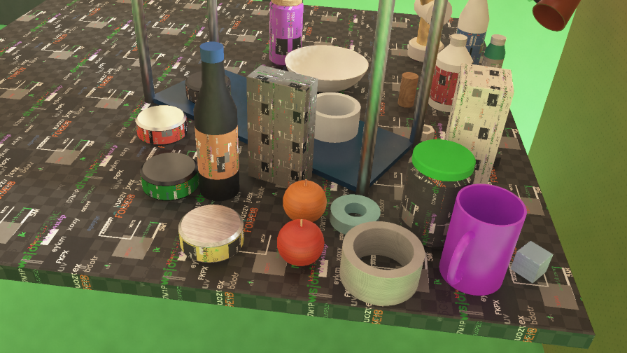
How far does the camera sit from the box seen at x=480, y=113 in centimetres?

74.3 centimeters

the depth at the bottle seen at x=216, y=129 in centimetres?

75.7 centimeters

Need depth of the point at x=181, y=186 from the camera. Measure in centimetres.

81.3 centimeters

what is distance between the bottle seen at x=216, y=129 and the box seen at x=480, y=113
Measure in centimetres.

35.5 centimeters

Determine the distance from the point at x=299, y=150 to the point at x=416, y=167. Measure in centimetres.

18.3 centimeters

Compute the depth of the point at x=380, y=138 in camera coordinates. Measure in centimetres.

98.1 centimeters

Checking: how far is the point at x=367, y=276 from my camera right now in centimetres?

65.9 centimeters

please estimate depth for the point at x=299, y=150
Measure in centimetres.

81.7 centimeters

